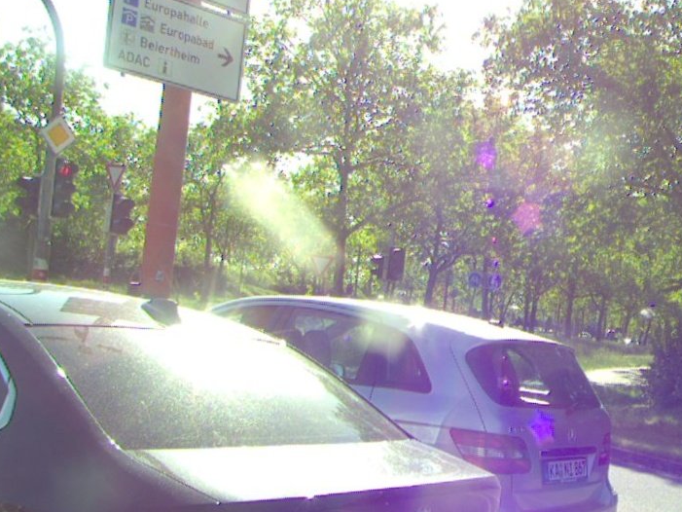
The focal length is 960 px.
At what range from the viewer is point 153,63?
13.7 m

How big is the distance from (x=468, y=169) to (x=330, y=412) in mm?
31393

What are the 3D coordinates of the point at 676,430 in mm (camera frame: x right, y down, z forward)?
(5457, 2725, 14886)

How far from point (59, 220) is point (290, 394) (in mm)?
11930

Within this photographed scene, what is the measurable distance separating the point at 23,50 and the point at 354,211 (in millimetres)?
17205

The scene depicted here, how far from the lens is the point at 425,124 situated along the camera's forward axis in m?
34.6

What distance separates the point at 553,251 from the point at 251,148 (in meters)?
12.1

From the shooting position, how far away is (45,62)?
141 feet

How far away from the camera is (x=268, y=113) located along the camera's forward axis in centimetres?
3554

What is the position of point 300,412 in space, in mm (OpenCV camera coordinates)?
(-123, 491, 3153)

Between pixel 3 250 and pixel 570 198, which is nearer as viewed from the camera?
pixel 570 198

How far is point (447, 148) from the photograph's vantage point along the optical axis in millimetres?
33158

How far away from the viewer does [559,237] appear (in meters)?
30.0

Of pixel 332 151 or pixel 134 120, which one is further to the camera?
pixel 134 120

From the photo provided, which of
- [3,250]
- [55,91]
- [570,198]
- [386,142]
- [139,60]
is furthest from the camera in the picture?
[3,250]

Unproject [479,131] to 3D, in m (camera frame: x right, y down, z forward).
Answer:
(5.04, -4.31, 34.74)

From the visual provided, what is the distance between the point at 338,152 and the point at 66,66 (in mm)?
14491

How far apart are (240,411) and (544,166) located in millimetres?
27449

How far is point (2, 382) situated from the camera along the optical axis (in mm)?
2879

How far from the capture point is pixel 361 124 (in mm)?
40799

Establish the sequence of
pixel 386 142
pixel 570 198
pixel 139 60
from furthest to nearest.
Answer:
1. pixel 386 142
2. pixel 570 198
3. pixel 139 60

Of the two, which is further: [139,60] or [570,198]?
[570,198]

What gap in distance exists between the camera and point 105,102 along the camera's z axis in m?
42.0
